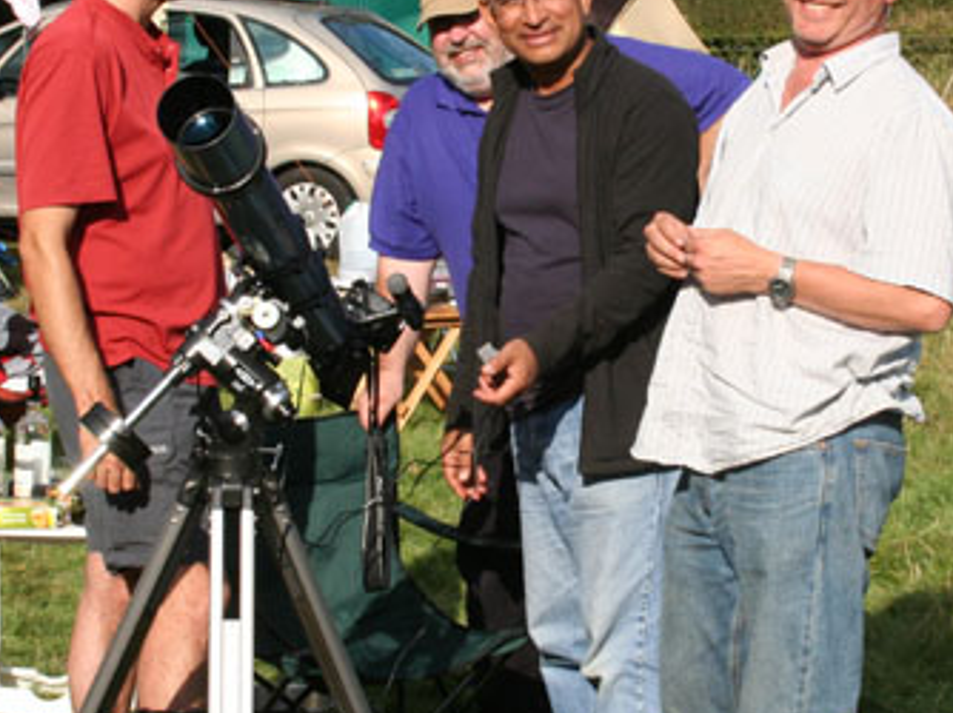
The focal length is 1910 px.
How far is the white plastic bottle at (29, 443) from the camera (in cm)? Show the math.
Edge pixels: (31, 399), (31, 500)
Real span ~ 26.3 cm
Span in pixels = 500 - 399 = 101 px
Depth = focal length * real span / span in pixels = 1910 * 26.3 / 101 = 497.4 cm
